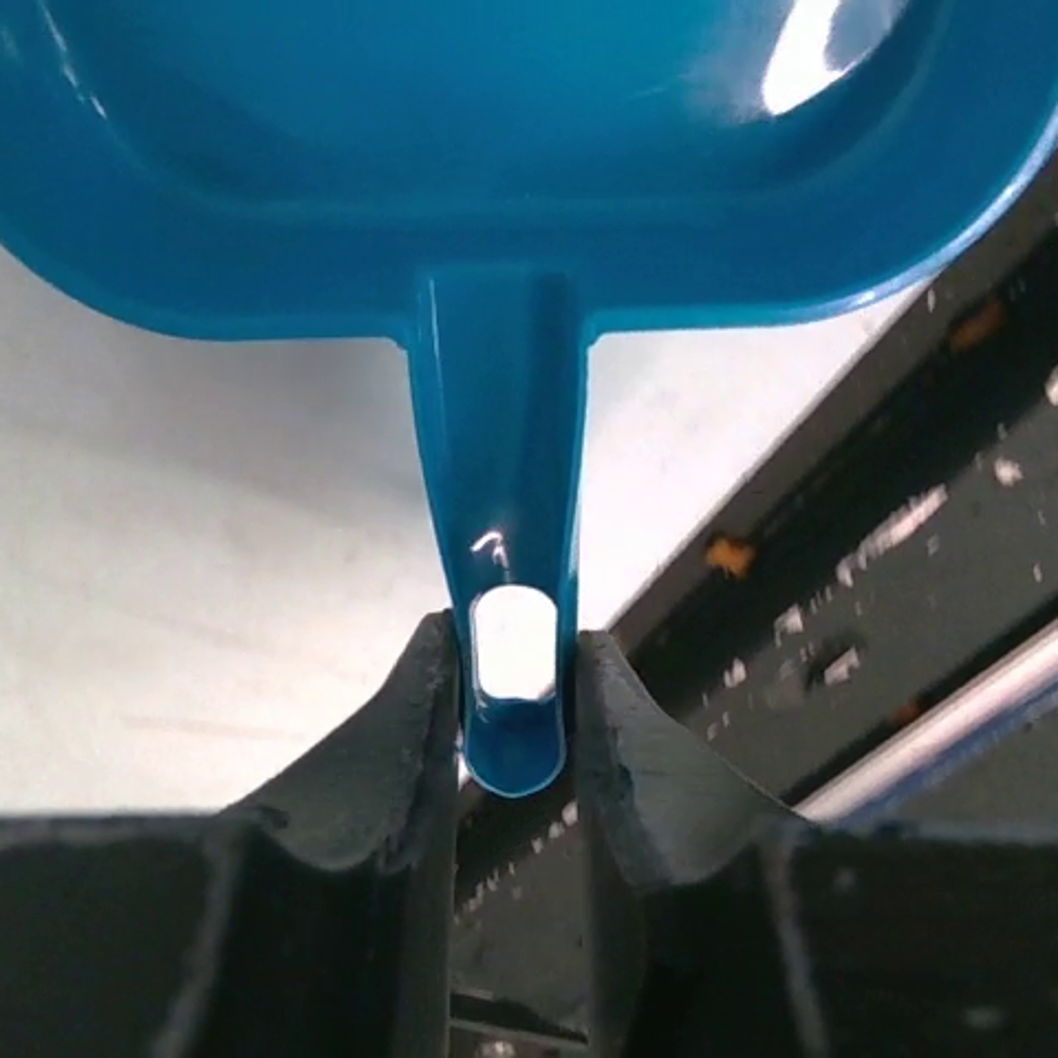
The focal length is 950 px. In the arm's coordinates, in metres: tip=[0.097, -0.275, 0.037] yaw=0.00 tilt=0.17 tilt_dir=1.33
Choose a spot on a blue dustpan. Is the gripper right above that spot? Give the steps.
Blue dustpan: pixel (474, 177)
Going straight down, the gripper lands at: (530, 645)
Offset right in the picture ~ -0.006 m
Offset up in the picture ~ 0.067 m
Picture right, in the arm's axes = (cos(yaw), sin(yaw)) = (cos(0.00), sin(0.00)) = (1.000, 0.000)
Picture up, in the arm's axes = (-sin(yaw), cos(yaw)) = (0.000, 1.000)
Move = offset right * picture right + offset up * picture up = -0.006 * (1.000, 0.000) + 0.067 * (0.000, 1.000) = (-0.006, 0.067) m
Target = tip + move = (0.097, -0.275) + (-0.006, 0.067) = (0.091, -0.208) m
Length of the move = sqrt((-0.006)**2 + 0.067**2) = 0.067 m
Lined up (within 0.02 m)? 0.067 >= 0.02, so no
